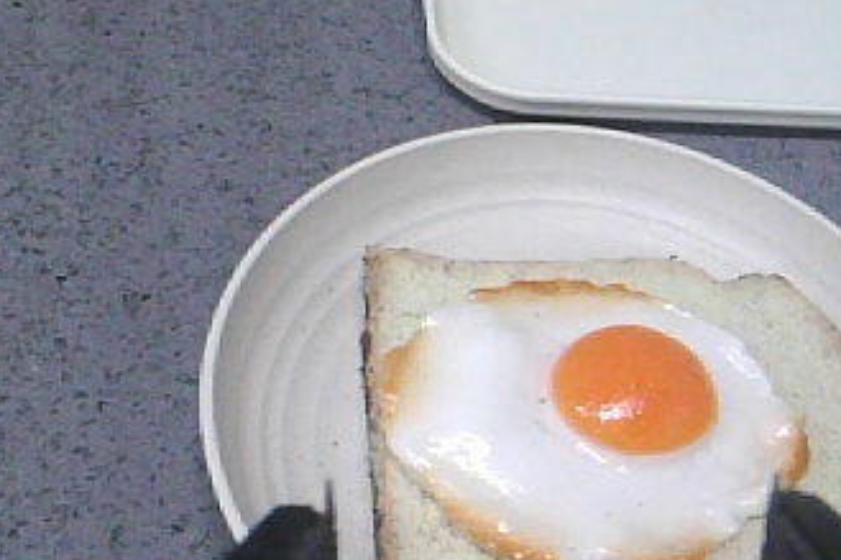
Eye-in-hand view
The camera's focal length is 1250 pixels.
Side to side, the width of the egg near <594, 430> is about 3.5 in.
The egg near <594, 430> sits 12.1 in from the camera.
